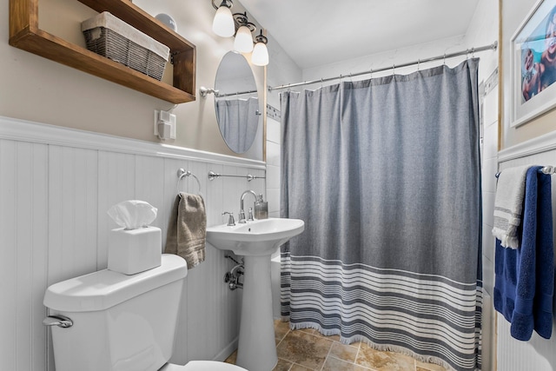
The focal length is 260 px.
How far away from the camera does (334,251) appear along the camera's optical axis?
6.29 ft

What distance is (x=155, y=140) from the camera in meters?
1.19

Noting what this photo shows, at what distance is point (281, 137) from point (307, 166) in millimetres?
311

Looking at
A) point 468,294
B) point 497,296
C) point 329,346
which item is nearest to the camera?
point 497,296

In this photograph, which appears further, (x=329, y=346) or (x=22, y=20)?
(x=329, y=346)

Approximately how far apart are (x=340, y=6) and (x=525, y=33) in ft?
3.77

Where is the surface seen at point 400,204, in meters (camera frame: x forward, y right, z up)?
(1.73, 0.81, -0.13)

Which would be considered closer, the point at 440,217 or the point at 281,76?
the point at 440,217

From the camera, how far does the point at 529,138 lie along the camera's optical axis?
3.49 ft

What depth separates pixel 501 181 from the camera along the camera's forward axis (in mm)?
1109

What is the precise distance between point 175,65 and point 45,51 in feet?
1.80

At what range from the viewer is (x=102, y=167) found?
97 centimetres

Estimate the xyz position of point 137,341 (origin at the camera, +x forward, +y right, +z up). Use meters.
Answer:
(0.83, -0.44, -0.49)

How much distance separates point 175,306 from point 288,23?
2072mm

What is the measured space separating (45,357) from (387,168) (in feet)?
6.07

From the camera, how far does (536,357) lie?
0.93 metres

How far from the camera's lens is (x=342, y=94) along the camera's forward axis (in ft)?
6.09

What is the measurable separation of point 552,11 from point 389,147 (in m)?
0.95

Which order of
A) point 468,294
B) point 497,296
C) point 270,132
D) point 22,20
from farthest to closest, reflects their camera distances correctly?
point 270,132
point 468,294
point 497,296
point 22,20

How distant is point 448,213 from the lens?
156 cm

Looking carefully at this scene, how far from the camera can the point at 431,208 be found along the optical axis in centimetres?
165

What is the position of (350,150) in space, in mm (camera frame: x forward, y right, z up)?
(1855, 510, 245)
